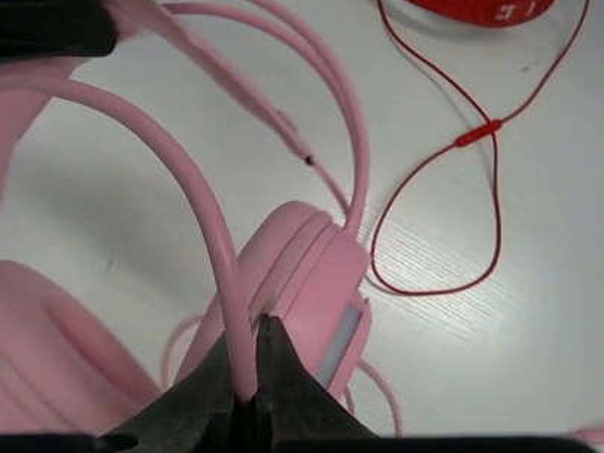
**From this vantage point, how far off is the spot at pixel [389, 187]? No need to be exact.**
~48 cm

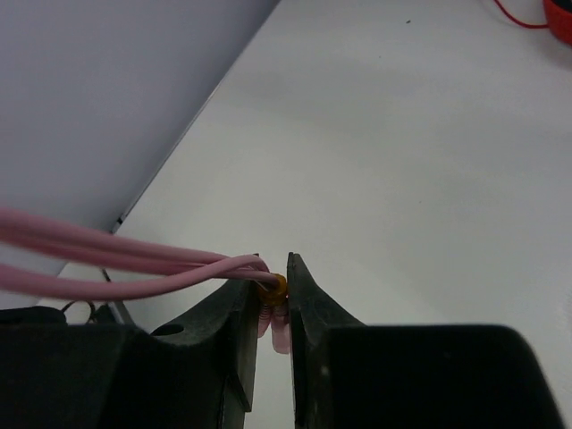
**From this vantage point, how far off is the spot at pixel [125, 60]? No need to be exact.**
~59 cm

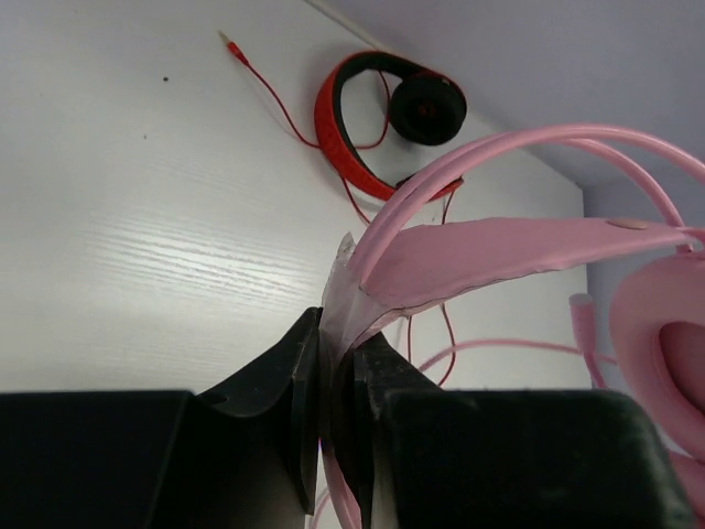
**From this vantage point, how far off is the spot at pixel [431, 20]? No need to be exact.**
~51 cm

